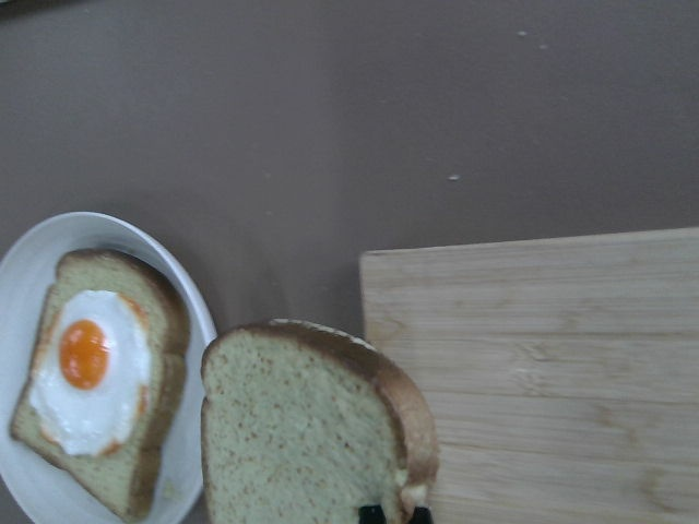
Given the spot at (x=536, y=71) and the spot at (x=177, y=450), return the one farther from the camera. Use a full sentence.
In terms of distance to the camera, between the spot at (x=536, y=71) and the spot at (x=177, y=450) the larger belongs to the spot at (x=177, y=450).
The spot at (x=377, y=337) vs the spot at (x=410, y=388): is the first one farther from the camera?
yes
Give me the range from the camera to the spot at (x=145, y=266). Use a full sentence.
The spot at (x=145, y=266) has a depth from the camera of 29.6 centimetres.
What's the z-distance of the spot at (x=330, y=204) from the camera? Use a full sentence.
From the viewpoint of this photo, the spot at (x=330, y=204) is 26.4 centimetres away.
Estimate the camera's range to the spot at (x=187, y=110). Use a full sentence.
The spot at (x=187, y=110) sits 30.2 centimetres from the camera.
Estimate the true distance between the spot at (x=177, y=450) and the spot at (x=377, y=337). Use a full sentence.
The Euclidean distance from the spot at (x=177, y=450) to the spot at (x=377, y=337) measures 14.9 centimetres.
